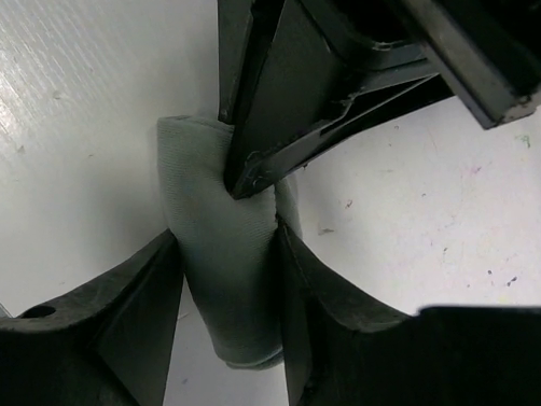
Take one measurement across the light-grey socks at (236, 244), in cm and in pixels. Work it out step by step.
True size ≈ 8.4 cm
Edges: (214, 121), (258, 367)
Size in the image = sqrt((258 - 214)^2 + (367 - 121)^2) = 250 px
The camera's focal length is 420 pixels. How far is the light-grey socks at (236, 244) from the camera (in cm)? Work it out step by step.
Distance = focal length * true size / size in the image = 420 * 8.4 / 250 = 14.1 cm
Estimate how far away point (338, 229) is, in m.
0.172
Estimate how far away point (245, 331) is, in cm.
13.9
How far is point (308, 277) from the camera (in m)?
0.097
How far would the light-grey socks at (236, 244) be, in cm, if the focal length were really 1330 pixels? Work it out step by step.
Distance = focal length * true size / size in the image = 1330 * 8.4 / 250 = 44.7 cm
